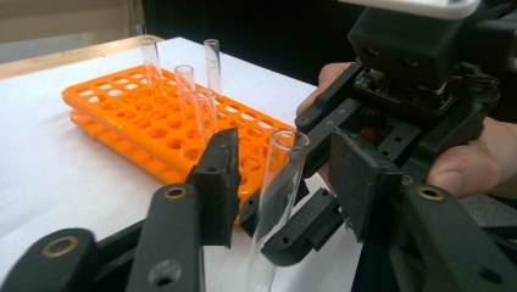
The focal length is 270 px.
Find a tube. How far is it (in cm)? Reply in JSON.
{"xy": [293, 150], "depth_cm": 10.4}
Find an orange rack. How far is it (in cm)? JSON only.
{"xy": [128, 113], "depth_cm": 27.0}
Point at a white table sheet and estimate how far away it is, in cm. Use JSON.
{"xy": [72, 185], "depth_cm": 24.6}
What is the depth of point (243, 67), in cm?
52.2
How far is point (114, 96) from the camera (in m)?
0.287
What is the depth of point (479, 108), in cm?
11.5
